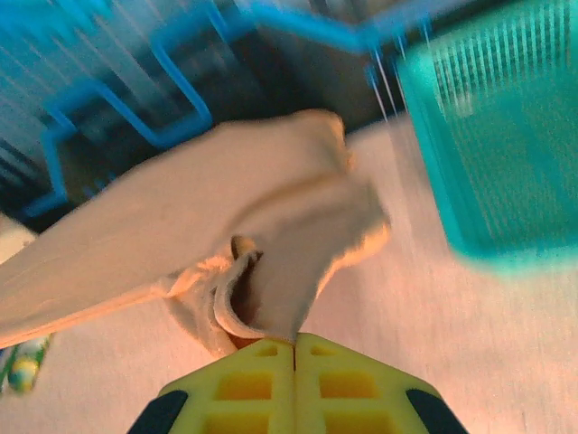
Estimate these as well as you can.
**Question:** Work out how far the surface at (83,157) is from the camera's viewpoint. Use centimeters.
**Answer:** approx. 65.2 cm

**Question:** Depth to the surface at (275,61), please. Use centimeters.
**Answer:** approx. 53.2 cm

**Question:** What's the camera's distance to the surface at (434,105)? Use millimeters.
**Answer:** approx. 533 mm

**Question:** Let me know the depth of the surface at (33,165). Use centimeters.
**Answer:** approx. 65.9 cm

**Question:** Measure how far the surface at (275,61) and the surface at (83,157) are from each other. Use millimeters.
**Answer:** approx. 400 mm

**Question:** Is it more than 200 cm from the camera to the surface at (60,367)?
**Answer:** no

